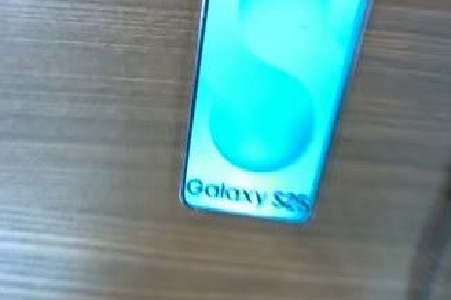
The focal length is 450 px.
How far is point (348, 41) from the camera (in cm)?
20.1
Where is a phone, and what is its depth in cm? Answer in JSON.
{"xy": [282, 11], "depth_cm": 19.6}
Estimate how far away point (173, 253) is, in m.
0.256
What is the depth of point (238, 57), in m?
0.202
